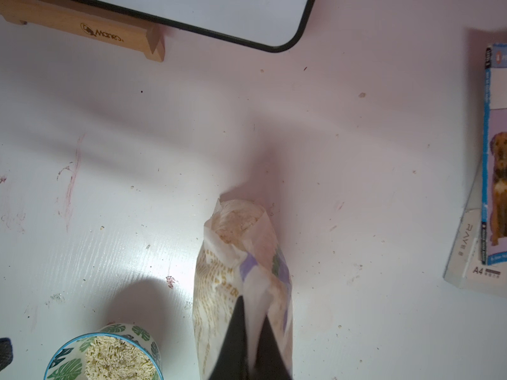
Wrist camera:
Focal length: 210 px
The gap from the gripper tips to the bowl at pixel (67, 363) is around 268 mm.
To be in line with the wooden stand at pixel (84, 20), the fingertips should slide 144 mm to the left.
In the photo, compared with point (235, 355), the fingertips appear higher.
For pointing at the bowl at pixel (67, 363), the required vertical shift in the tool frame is down.
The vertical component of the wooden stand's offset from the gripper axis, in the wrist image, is 126 mm up.
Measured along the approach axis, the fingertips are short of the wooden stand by 163 mm.
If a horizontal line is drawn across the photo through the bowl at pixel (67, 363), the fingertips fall above it.
